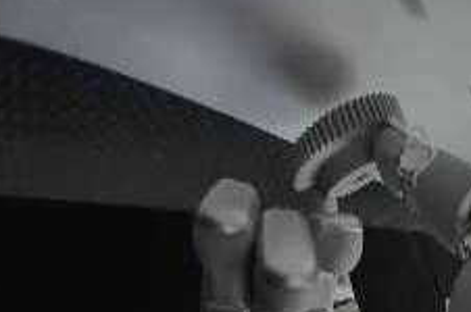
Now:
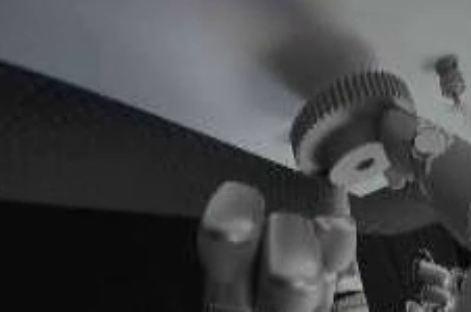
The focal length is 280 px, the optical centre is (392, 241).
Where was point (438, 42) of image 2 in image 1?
out of view
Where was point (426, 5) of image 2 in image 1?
out of view
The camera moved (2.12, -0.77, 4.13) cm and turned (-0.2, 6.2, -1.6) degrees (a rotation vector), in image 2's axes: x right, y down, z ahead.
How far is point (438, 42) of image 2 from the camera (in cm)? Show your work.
Match in image 1: out of view, so can't triangulate
Depth by eye ~ 12.6 cm
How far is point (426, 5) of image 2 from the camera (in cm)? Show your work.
Match in image 1: out of view, so can't triangulate
Depth by eye ~ 10.2 cm
